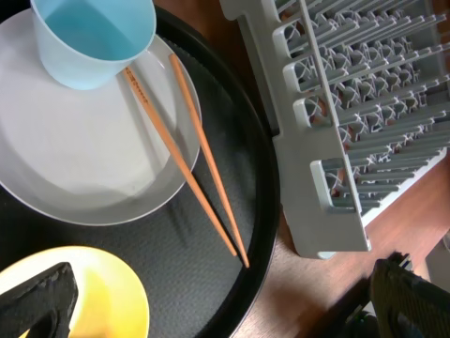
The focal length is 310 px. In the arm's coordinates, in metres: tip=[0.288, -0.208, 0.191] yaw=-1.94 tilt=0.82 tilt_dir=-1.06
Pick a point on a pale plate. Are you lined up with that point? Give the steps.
Pale plate: pixel (65, 160)
Going straight down, the gripper lands at: (91, 235)
Error right in the image ≈ -0.025 m
Error up in the image ≈ 0.062 m
Image right, in the arm's axes = (cos(yaw), sin(yaw)) = (cos(-1.94), sin(-1.94)) = (-0.361, -0.933)
Image up, in the arm's axes = (-sin(yaw), cos(yaw)) = (0.933, -0.361)
Move = error right × image right + error up × image up = -0.025 × (-0.361, -0.933) + 0.062 × (0.933, -0.361) = (0.067, 0.001) m
Goal = tip + move = (0.288, -0.208) + (0.067, 0.001) = (0.355, -0.207) m
Length of the move = √(0.067² + 0.001²) = 0.067 m
Lined up (within 0.02 m)? 0.067 ≥ 0.02, so no
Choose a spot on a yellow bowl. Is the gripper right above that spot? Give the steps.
Yellow bowl: pixel (117, 296)
Going straight down, the gripper lands at: (91, 235)
Error right in the image ≈ 0.018 m
Error up in the image ≈ -0.048 m
Image right, in the arm's axes = (cos(yaw), sin(yaw)) = (cos(-1.94), sin(-1.94)) = (-0.361, -0.933)
Image up, in the arm's axes = (-sin(yaw), cos(yaw)) = (0.933, -0.361)
Move = error right × image right + error up × image up = 0.018 × (-0.361, -0.933) + (-0.048) × (0.933, -0.361) = (-0.051, 0.001) m
Goal = tip + move = (0.288, -0.208) + (-0.051, 0.001) = (0.237, -0.207) m
Length of the move = √((-0.051)² + 0.001²) = 0.051 m
Lined up (within 0.02 m)? 0.051 ≥ 0.02, so no
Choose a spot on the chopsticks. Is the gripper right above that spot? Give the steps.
Chopsticks: pixel (180, 158)
Going straight down, the gripper lands at: (91, 235)
Error right in the image ≈ 0.070 m
Error up in the image ≈ 0.070 m
Image right, in the arm's axes = (cos(yaw), sin(yaw)) = (cos(-1.94), sin(-1.94)) = (-0.361, -0.933)
Image up, in the arm's axes = (-sin(yaw), cos(yaw)) = (0.933, -0.361)
Move = error right × image right + error up × image up = 0.070 × (-0.361, -0.933) + 0.070 × (0.933, -0.361) = (0.040, -0.091) m
Goal = tip + move = (0.288, -0.208) + (0.040, -0.091) = (0.328, -0.299) m
Length of the move = √(0.040² + (-0.091)²) = 0.099 m
Lined up (within 0.02 m)? 0.099 ≥ 0.02, so no
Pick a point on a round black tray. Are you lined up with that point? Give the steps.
Round black tray: pixel (234, 112)
Going straight down, the gripper lands at: (91, 235)
Error right in the image ≈ 0.151 m
Error up in the image ≈ 0.139 m
Image right, in the arm's axes = (cos(yaw), sin(yaw)) = (cos(-1.94), sin(-1.94)) = (-0.361, -0.933)
Image up, in the arm's axes = (-sin(yaw), cos(yaw)) = (0.933, -0.361)
Move = error right × image right + error up × image up = 0.151 × (-0.361, -0.933) + 0.139 × (0.933, -0.361) = (0.075, -0.191) m
Goal = tip + move = (0.288, -0.208) + (0.075, -0.191) = (0.363, -0.399) m
Length of the move = √(0.075² + (-0.191)²) = 0.205 m
Lined up (within 0.02 m)? 0.205 ≥ 0.02, so no
